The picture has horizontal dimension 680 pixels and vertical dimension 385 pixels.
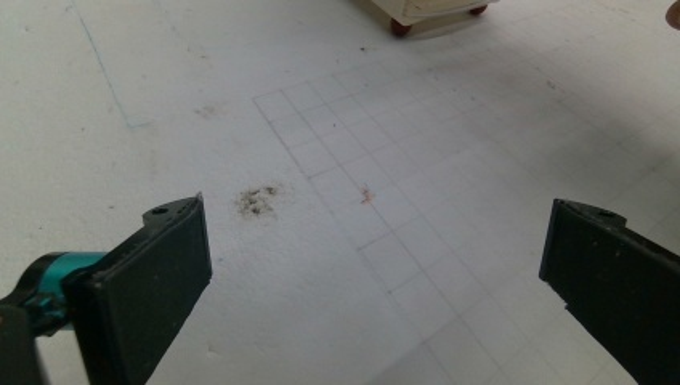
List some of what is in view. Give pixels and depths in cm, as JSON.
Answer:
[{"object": "white board", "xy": [121, 64], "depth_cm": 22.7}]

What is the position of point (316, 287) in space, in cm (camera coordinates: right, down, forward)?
(-1.0, 4.2, 15.3)

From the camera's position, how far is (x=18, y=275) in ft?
0.466

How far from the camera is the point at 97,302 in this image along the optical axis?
5.4cm

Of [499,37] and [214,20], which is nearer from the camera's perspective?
[214,20]

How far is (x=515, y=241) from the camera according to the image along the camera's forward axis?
179mm

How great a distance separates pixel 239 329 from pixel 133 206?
0.081 m

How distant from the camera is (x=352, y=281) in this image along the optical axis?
0.157m

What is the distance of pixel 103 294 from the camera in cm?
5.4

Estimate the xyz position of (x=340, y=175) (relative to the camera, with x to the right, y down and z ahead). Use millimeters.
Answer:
(0, -9, 192)

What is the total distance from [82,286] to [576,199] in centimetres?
23.1

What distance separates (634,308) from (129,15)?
0.331m

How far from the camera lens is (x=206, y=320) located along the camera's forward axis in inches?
5.52

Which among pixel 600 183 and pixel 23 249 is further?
pixel 600 183

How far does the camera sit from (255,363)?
0.437 ft

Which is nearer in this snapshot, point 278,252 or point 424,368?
point 424,368

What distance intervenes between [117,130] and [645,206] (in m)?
0.308

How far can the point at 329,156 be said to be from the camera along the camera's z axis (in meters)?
0.199
